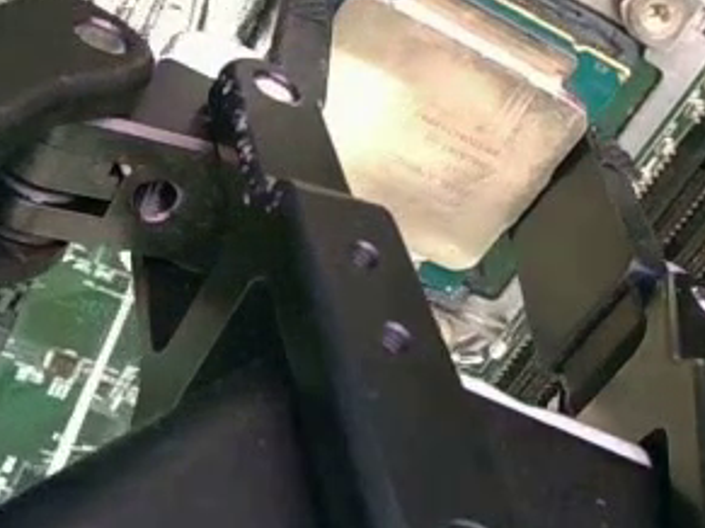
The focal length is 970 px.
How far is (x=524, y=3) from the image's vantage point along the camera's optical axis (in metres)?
0.138

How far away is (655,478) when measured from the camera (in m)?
0.092

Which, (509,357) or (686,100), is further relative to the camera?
(509,357)

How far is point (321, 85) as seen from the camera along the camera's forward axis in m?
0.118

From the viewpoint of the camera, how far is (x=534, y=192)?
0.151 metres

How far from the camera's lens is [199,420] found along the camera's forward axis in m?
0.072

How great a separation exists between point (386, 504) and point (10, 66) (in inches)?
2.21

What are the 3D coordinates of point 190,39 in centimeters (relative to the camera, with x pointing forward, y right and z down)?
(12.1, -2.1, -2.9)

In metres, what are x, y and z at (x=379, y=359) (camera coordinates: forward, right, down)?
(0.076, 0.002, 0.007)

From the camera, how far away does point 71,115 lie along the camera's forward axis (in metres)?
0.096

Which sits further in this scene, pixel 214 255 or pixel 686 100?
pixel 686 100

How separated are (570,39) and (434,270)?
0.048 meters

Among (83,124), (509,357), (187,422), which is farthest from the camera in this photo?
(509,357)

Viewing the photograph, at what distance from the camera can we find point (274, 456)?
0.237 ft

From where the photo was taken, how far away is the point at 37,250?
0.331 feet

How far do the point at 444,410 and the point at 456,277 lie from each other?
0.312 ft

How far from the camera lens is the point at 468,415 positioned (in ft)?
0.250

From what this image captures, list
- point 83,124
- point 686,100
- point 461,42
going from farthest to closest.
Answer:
point 686,100, point 461,42, point 83,124

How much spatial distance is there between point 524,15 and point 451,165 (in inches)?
1.01

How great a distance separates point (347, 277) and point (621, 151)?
0.261ft

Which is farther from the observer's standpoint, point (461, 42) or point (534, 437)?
point (461, 42)

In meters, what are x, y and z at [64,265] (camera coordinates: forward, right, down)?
(0.177, -0.052, 0.000)

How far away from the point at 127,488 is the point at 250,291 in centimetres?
3.0
